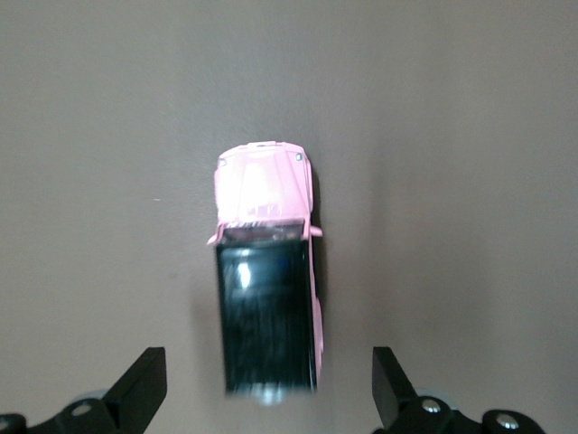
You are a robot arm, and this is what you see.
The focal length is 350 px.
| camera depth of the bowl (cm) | Not in view |
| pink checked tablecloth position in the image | Pink checked tablecloth not found |
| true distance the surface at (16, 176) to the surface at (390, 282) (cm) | 22.8 |
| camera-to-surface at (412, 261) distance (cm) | 20.2 |
